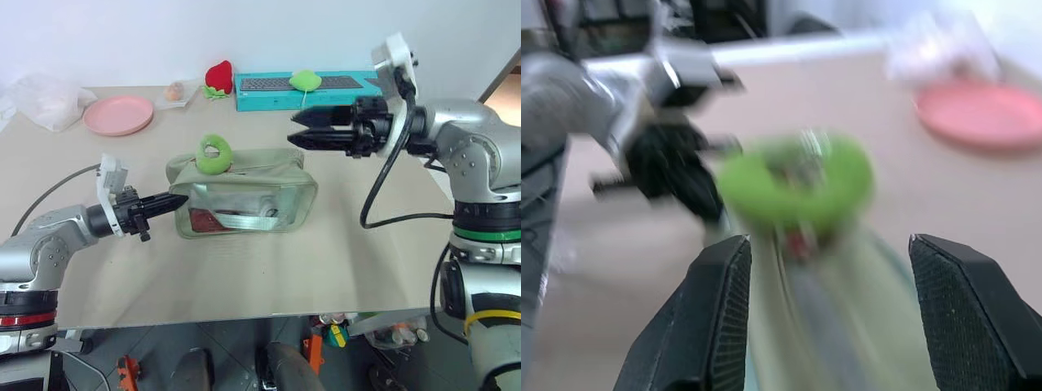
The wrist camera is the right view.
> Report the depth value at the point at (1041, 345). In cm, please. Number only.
6.0
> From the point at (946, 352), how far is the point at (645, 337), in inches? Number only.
2.1
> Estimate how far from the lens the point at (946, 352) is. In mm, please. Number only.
78
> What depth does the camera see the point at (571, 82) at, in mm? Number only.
328
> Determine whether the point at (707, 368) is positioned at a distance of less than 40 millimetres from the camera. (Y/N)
N
